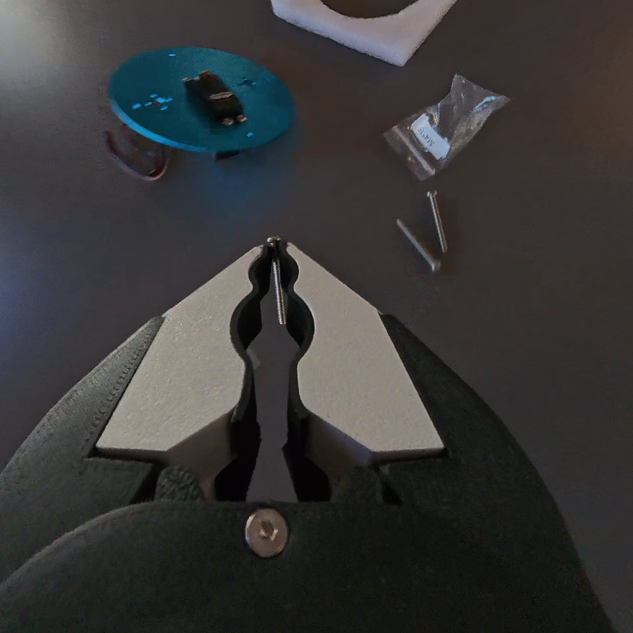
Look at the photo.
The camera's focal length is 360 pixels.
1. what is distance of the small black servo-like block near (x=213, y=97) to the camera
0.206m.
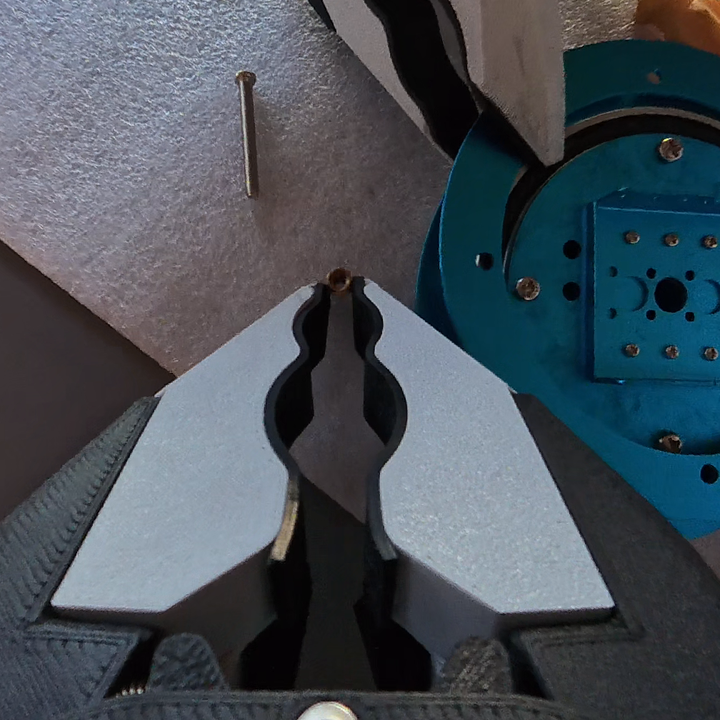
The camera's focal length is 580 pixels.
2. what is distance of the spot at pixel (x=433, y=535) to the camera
0.073m.
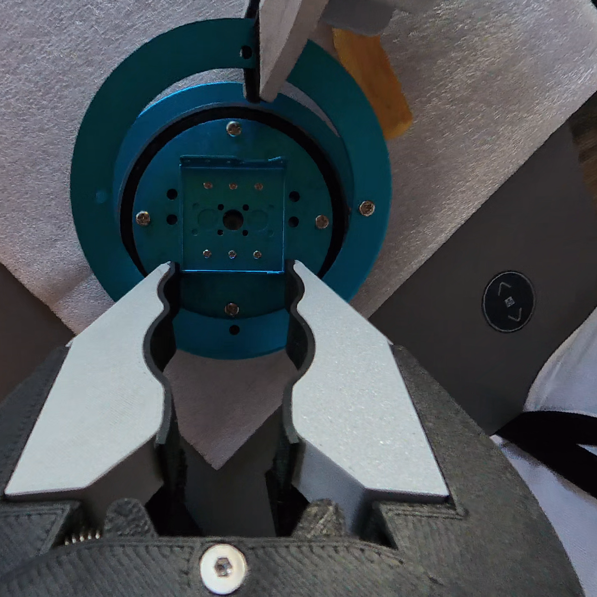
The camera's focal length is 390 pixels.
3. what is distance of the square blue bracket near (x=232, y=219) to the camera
0.147m.
